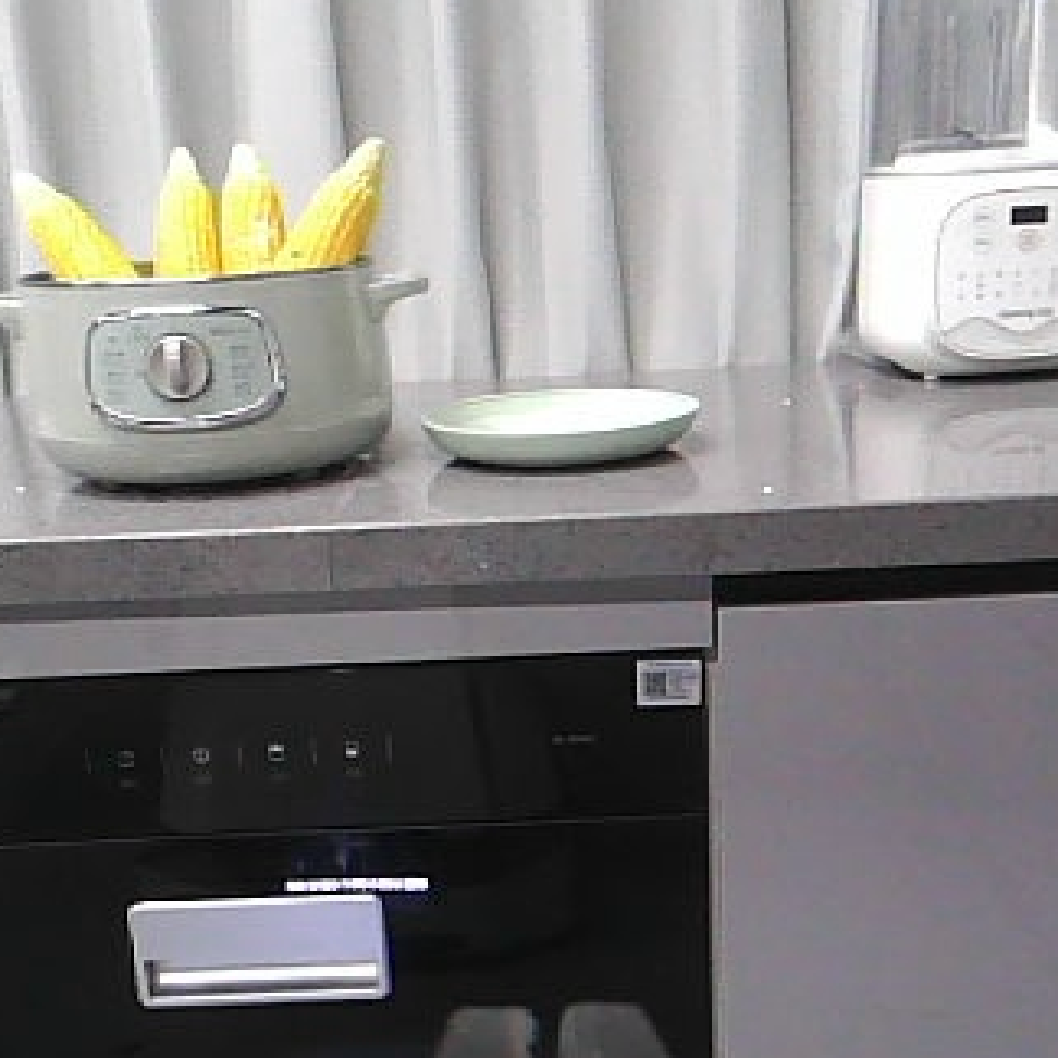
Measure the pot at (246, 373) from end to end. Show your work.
Physical size ≈ 23.6 cm
Endpoints: (24, 382), (386, 368)
Size in pixels = √((386 - 24)² + (382 - 368)²) = 362 px
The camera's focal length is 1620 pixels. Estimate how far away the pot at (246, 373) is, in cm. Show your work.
Distance = focal length × physical size / size in pixels = 1620 × 23.6 / 362 = 105.6 cm
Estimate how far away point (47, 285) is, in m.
1.040
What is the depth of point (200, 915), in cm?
104.8
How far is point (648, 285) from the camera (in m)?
1.531
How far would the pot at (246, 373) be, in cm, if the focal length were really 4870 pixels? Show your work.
Distance = focal length × physical size / size in pixels = 4870 × 23.6 / 362 = 317.5 cm
